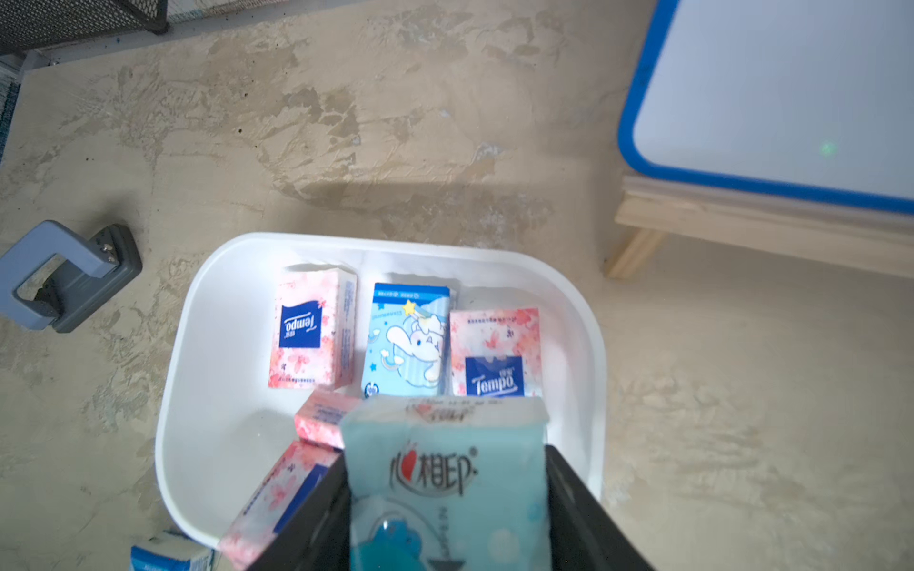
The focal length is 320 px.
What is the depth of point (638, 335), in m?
0.20
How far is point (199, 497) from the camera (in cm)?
19.2
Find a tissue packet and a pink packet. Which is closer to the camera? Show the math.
Tissue packet: at (445, 458), depth ≈ 7.5 cm
Pink packet: at (325, 407), depth ≈ 19.5 cm
Comparison: 7.5 < 19.5
Answer: tissue packet
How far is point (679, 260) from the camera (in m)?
0.20
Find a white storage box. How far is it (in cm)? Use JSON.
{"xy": [226, 421], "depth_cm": 22.7}
